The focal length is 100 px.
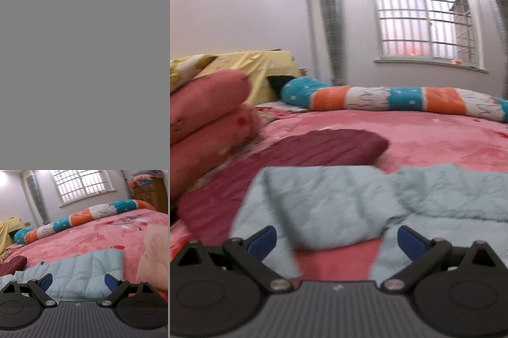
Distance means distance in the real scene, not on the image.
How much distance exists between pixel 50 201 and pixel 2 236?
1502mm

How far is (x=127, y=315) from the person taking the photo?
0.044 meters

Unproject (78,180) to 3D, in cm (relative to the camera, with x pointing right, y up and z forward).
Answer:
(-13.9, 185.4, 192.8)

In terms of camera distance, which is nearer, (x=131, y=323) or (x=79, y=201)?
(x=131, y=323)

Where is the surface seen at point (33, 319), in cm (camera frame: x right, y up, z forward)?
(-2.9, -3.6, 3.9)

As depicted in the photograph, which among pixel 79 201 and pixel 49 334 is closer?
pixel 49 334

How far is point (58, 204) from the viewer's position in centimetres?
208.4

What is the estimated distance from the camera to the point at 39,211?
205.8 cm

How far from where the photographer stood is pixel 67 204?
209.1cm

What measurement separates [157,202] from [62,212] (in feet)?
6.676

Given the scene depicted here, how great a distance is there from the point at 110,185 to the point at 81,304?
2.572 meters

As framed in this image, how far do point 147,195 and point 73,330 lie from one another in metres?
1.983

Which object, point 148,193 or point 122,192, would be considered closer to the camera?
point 148,193

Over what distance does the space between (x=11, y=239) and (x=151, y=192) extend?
2412 millimetres

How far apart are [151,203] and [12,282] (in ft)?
6.396

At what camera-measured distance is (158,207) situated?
1095mm

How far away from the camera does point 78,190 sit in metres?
2.031

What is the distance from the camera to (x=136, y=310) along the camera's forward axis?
4.6cm

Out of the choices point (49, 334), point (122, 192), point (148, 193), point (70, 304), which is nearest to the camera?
point (49, 334)

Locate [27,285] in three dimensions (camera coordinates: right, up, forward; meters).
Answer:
(-0.056, -0.031, 0.081)

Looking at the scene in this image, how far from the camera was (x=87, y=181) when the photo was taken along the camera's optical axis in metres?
1.924

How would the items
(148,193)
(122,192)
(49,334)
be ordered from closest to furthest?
(49,334), (148,193), (122,192)

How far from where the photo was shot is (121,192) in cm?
179.1
